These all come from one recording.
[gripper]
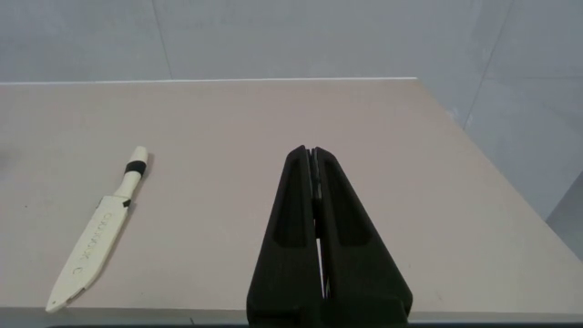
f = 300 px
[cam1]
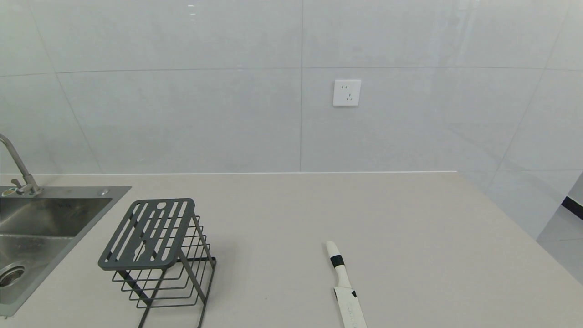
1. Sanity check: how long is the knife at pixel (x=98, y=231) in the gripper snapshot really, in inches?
8.4
